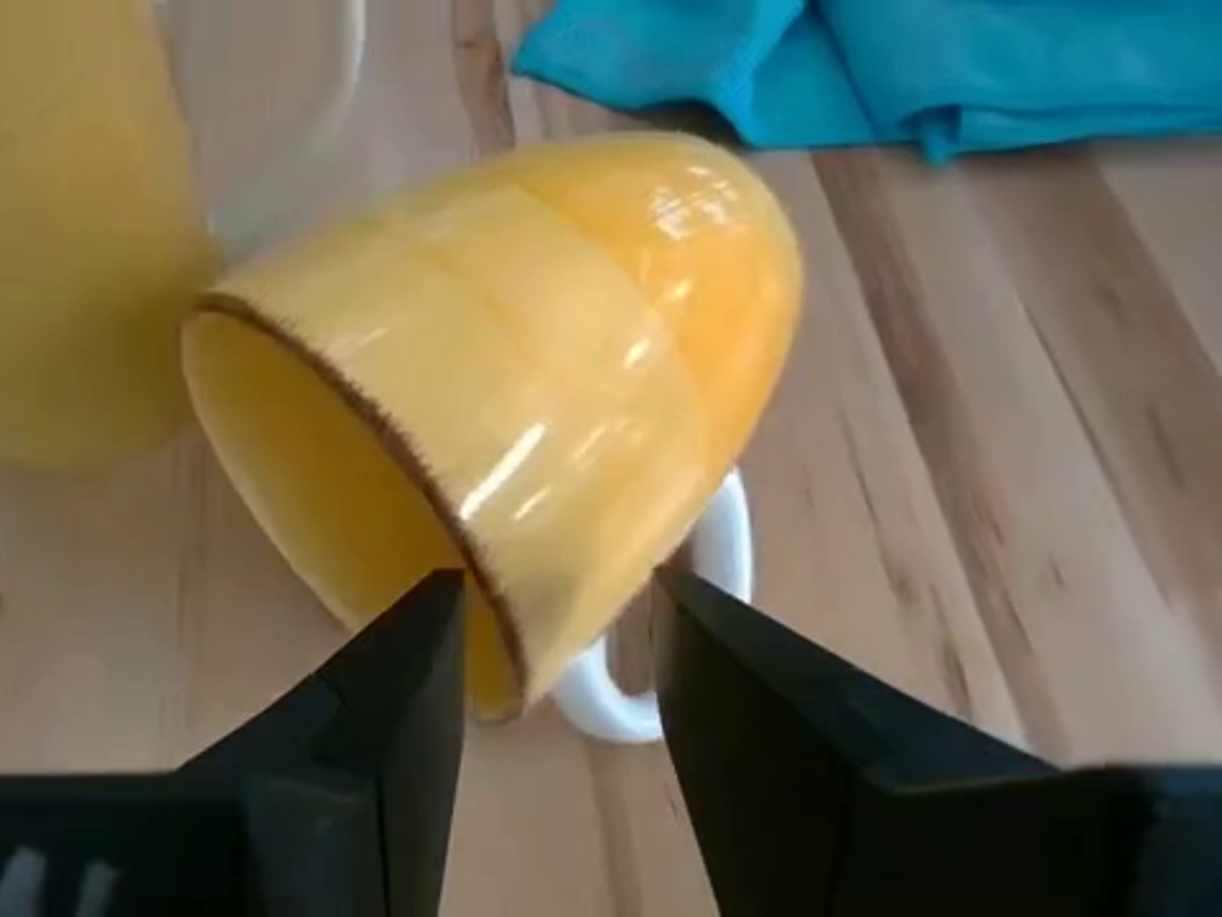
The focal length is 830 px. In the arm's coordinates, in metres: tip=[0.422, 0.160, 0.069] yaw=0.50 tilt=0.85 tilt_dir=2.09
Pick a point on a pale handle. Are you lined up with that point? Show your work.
Pale handle: at (612, 714)
Where the gripper would land, going straight down: (568, 605)
Offset right in the image ≈ 0.012 m
Offset up in the image ≈ -0.003 m
Image right, in the arm's axes = (cos(yaw), sin(yaw)) = (cos(0.50), sin(0.50)) = (0.878, 0.479)
Image up, in the arm's axes = (-sin(yaw), cos(yaw)) = (-0.479, 0.878)
Move = offset right · image right + offset up · image up = 0.012 · (0.878, 0.479) + (-0.003) · (-0.479, 0.878) = (0.012, 0.003) m
New position = tip + move = (0.422, 0.160) + (0.012, 0.003) = (0.434, 0.163) m
Length of the move = √(0.012² + 0.003²) = 0.012 m
Lined up (within 0.02 m)? 0.012 < 0.02, so yes
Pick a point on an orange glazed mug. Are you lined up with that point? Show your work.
Orange glazed mug: at (482, 370)
Where the gripper would land, going straight down: (568, 605)
Offset right in the image ≈ -0.012 m
Offset up in the image ≈ 0.027 m
Image right, in the arm's axes = (cos(yaw), sin(yaw)) = (cos(0.50), sin(0.50)) = (0.878, 0.479)
Image up, in the arm's axes = (-sin(yaw), cos(yaw)) = (-0.479, 0.878)
Move = offset right · image right + offset up · image up = -0.012 · (0.878, 0.479) + 0.027 · (-0.479, 0.878) = (-0.023, 0.018) m
New position = tip + move = (0.422, 0.160) + (-0.023, 0.018) = (0.399, 0.178) m
Length of the move = √((-0.023)² + 0.018²) = 0.029 m
Lined up (within 0.02 m)? 0.029 ≥ 0.02, so no
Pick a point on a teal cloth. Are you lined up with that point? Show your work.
Teal cloth: at (945, 75)
Where the gripper would land, going straight down: (568, 605)
Offset right in the image ≈ 0.123 m
Offset up in the image ≈ 0.179 m
Image right, in the arm's axes = (cos(yaw), sin(yaw)) = (cos(0.50), sin(0.50)) = (0.878, 0.479)
Image up, in the arm's axes = (-sin(yaw), cos(yaw)) = (-0.479, 0.878)
Move = offset right · image right + offset up · image up = 0.123 · (0.878, 0.479) + 0.179 · (-0.479, 0.878) = (0.022, 0.216) m
New position = tip + move = (0.422, 0.160) + (0.022, 0.216) = (0.444, 0.376) m
Length of the move = √(0.022² + 0.216²) = 0.217 m
Lined up (within 0.02 m)? 0.217 ≥ 0.02, so no
